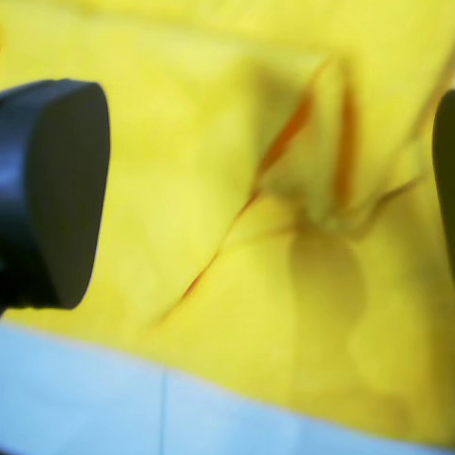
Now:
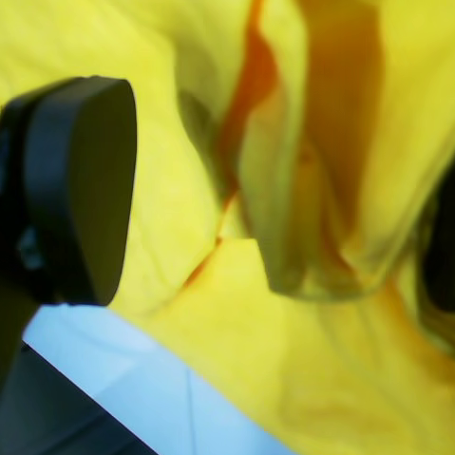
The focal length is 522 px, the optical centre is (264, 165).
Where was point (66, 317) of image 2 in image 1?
[39, 382]
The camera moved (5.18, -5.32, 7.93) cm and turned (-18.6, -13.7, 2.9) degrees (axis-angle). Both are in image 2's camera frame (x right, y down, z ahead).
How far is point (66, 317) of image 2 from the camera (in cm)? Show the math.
Same point in image 1: (39, 382)
Lens distortion: small
With the camera's turn undone = (39, 382) rotated by (18.6, 13.7, -2.9) degrees = (193, 200)
Parallax in x = 193 - 66 = 127 px
Pixels from centre = 193 - 264 = -71 px
Depth = (focal length * move right - pixels from centre * move ahead) / parallax = (522 * 5.18 - (-71) * 7.93) / 127 = (2703.96 - (-563.03)) / 127 = 3266.99 / 127 = 25.7 cm
